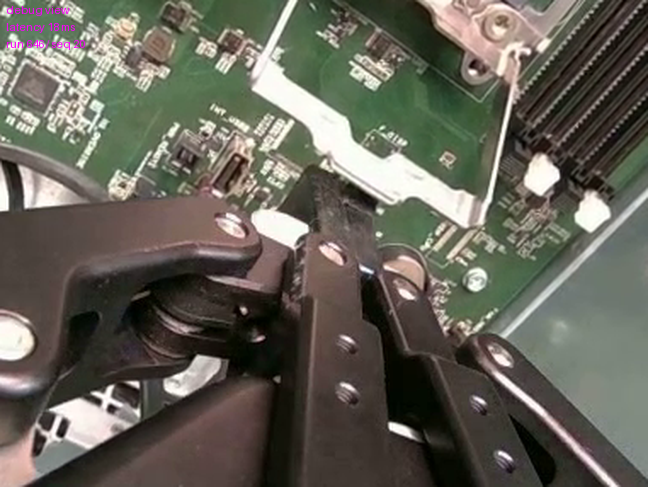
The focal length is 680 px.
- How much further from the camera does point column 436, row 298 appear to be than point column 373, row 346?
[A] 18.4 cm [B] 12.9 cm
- [B] 12.9 cm
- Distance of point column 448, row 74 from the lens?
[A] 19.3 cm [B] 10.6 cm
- [A] 19.3 cm
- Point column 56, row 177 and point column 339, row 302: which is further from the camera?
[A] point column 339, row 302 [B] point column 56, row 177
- [B] point column 56, row 177
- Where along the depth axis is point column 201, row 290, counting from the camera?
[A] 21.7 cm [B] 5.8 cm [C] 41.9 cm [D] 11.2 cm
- [D] 11.2 cm
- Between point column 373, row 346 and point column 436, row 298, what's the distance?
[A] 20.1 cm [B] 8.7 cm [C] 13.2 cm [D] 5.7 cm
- [C] 13.2 cm
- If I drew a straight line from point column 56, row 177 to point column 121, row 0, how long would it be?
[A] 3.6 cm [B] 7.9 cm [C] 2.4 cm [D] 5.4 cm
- [D] 5.4 cm
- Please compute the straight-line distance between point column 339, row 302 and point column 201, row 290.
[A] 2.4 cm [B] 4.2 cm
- [A] 2.4 cm
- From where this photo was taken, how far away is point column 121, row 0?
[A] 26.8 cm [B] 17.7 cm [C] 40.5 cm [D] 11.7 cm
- [B] 17.7 cm
